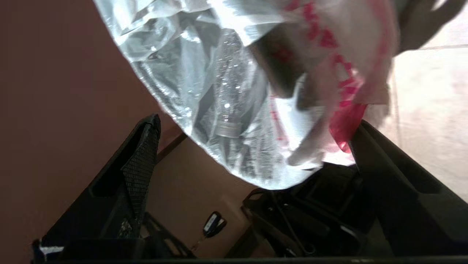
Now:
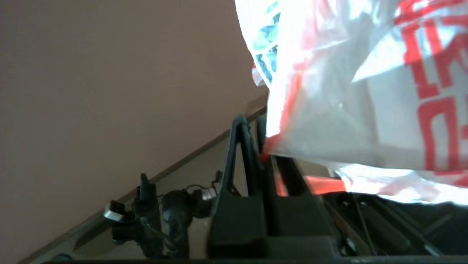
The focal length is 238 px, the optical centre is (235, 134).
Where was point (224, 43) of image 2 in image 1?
[123, 75]
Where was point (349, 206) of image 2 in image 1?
[275, 211]
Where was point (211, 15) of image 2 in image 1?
[103, 47]
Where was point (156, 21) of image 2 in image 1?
[32, 57]
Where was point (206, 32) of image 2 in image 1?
[100, 65]
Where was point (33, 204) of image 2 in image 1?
out of view
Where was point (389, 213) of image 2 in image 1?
[309, 206]
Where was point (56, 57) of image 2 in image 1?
out of view
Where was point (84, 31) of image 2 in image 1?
out of view
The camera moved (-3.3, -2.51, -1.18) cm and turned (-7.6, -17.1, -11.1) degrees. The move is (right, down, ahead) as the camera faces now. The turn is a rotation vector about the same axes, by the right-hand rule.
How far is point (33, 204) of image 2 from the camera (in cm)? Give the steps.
In image 1: out of view, so can't triangulate
Estimated depth: about 76.0 cm
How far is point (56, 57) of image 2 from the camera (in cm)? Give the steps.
In image 1: out of view, so can't triangulate
Estimated depth: about 57.7 cm
